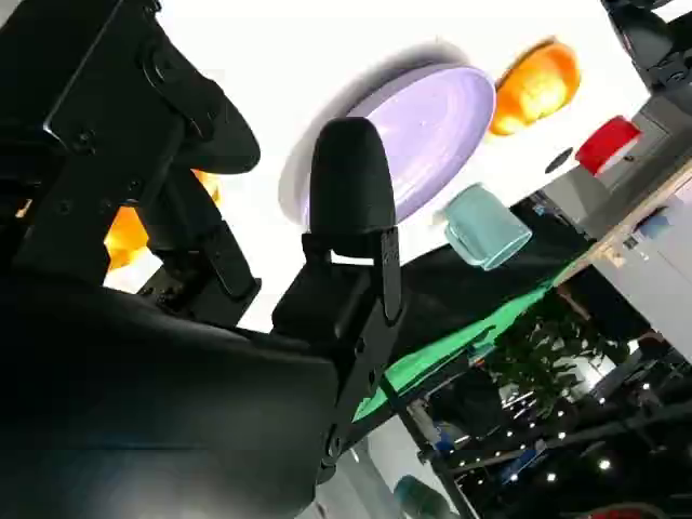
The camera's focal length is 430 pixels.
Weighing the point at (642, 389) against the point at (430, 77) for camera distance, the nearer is the point at (430, 77).
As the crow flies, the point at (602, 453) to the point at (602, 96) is 3946 mm.
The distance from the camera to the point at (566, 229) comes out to 1173 mm.
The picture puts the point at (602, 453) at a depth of 3545 mm.
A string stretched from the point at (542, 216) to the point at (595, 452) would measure 3366 mm.
